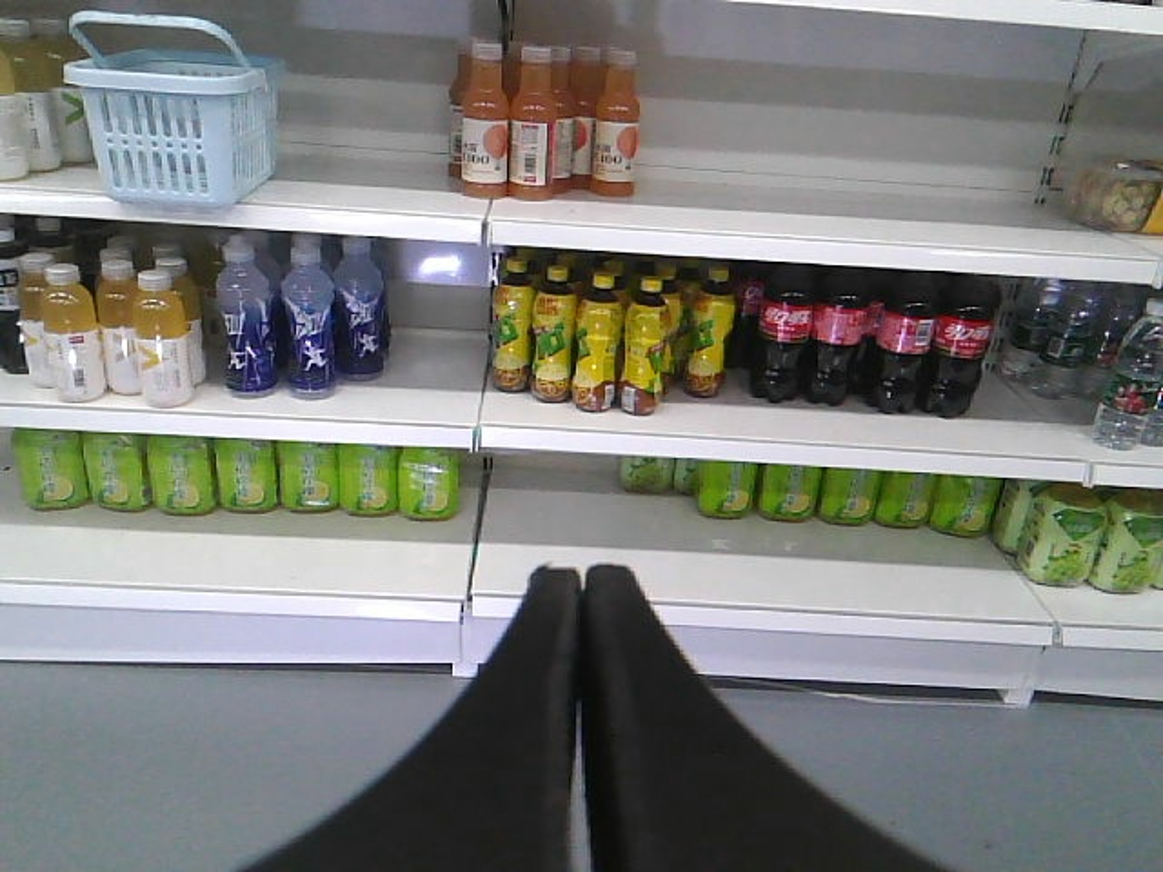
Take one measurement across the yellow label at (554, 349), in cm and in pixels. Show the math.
Real span ≈ 11.7 cm
Edge pixels: (554, 295), (554, 380)
Apparent span = 380 - 295 = 85 px
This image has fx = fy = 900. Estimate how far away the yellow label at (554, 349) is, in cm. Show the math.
Distance = focal length × real span / apparent span = 900 × 11.7 / 85 = 123.9 cm
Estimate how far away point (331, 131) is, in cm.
133.7
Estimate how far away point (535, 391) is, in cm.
125.4
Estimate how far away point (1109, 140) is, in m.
1.362
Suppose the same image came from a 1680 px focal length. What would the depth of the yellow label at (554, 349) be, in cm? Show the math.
Distance = focal length × real span / apparent span = 1680 × 11.7 / 85 = 231.2 cm
